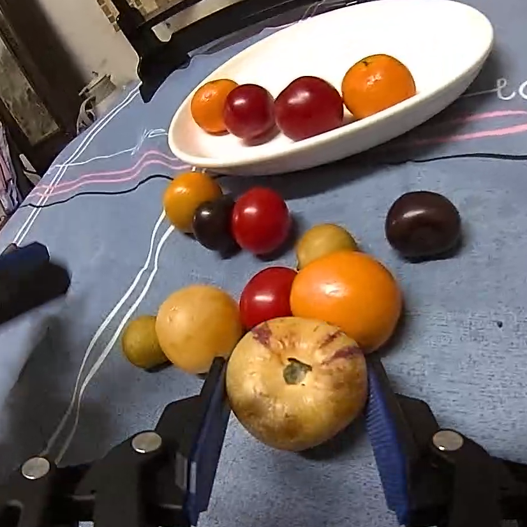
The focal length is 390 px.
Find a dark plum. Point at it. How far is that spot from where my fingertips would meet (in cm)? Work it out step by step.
Where the fingertips would meet: pixel (302, 376), depth ~ 12.9 cm
Dark plum: pixel (423, 225), depth ~ 14.6 cm
Ahead = object depth - fingertip depth = 14.6 - 12.9 = 1.7 cm
Right of the fingertips ~ 4.7 cm
Down from the fingertips ~ -5.3 cm
Total distance = sqrt(ahead**2 + right**2 + down**2) = sqrt(1.7**2 + 4.7**2 + (-5.3)**2) = 7.3 cm
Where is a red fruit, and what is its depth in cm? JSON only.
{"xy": [267, 295], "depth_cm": 15.2}
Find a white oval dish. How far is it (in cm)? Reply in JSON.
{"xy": [445, 24], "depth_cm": 25.4}
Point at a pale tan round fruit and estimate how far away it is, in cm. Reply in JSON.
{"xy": [298, 381], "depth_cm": 10.0}
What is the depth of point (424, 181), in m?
0.182
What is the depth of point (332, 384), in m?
0.099
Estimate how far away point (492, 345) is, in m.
0.121
